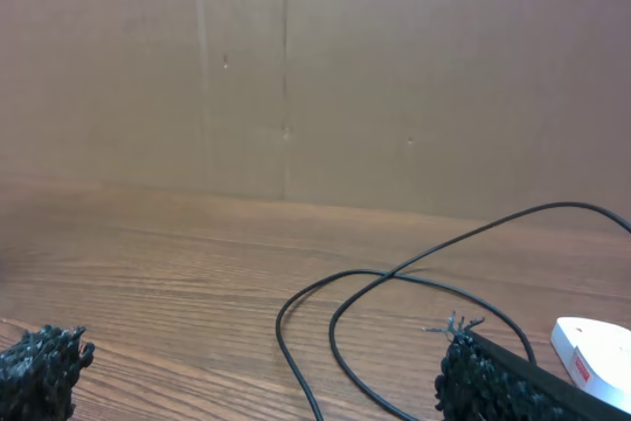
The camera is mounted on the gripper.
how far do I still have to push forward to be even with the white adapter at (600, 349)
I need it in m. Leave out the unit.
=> 0.158
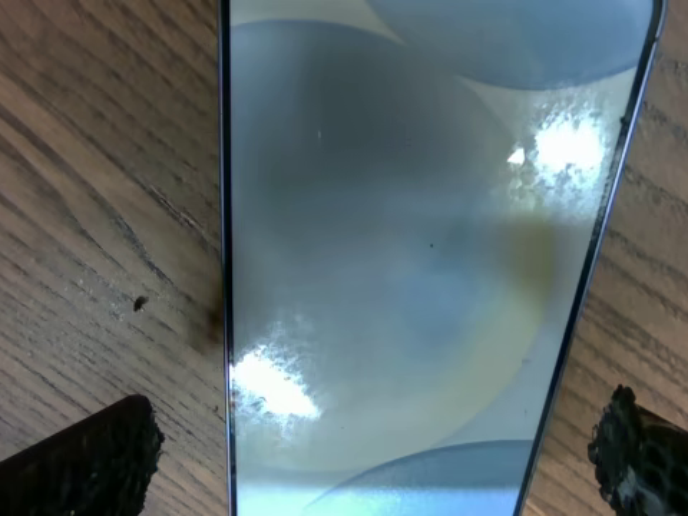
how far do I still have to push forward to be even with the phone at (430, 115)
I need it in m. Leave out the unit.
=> 0.019
